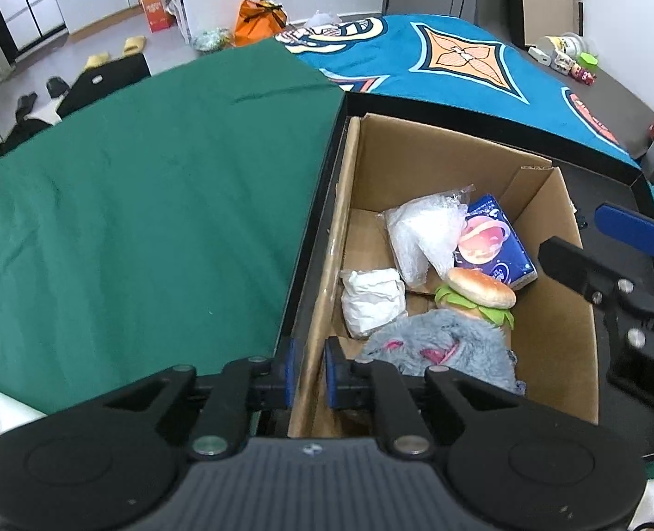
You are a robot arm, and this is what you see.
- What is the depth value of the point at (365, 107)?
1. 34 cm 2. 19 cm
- 1.
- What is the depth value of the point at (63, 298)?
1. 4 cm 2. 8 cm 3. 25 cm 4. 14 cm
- 3.
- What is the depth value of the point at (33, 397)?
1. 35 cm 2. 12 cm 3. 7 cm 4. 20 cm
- 4.
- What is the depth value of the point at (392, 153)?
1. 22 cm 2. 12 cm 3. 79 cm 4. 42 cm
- 1.
